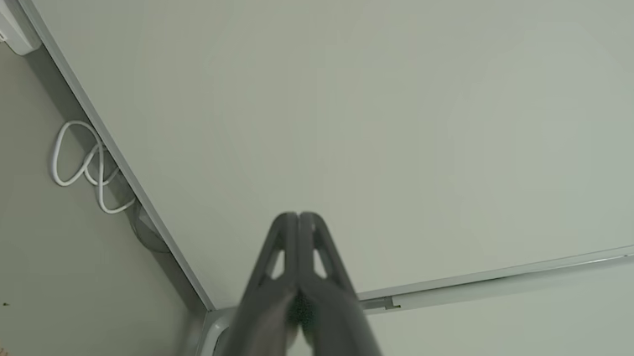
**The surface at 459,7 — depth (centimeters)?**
~61.0 cm

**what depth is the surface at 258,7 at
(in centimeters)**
~62.1 cm

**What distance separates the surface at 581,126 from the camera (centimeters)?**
~69.3 cm

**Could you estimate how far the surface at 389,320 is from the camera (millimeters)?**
~946 mm

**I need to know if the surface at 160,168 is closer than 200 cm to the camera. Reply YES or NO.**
YES

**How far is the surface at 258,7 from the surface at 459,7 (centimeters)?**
~29.6 cm

